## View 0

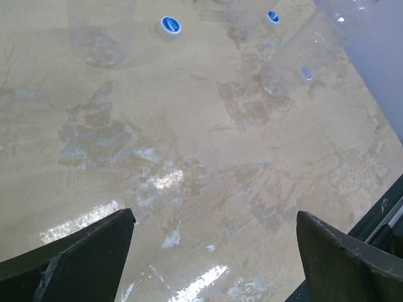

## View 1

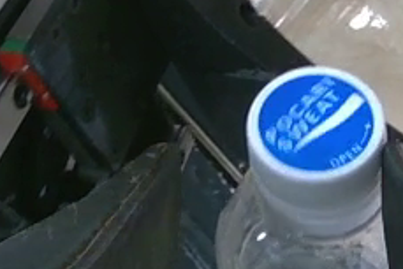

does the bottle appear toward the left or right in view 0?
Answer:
Right.
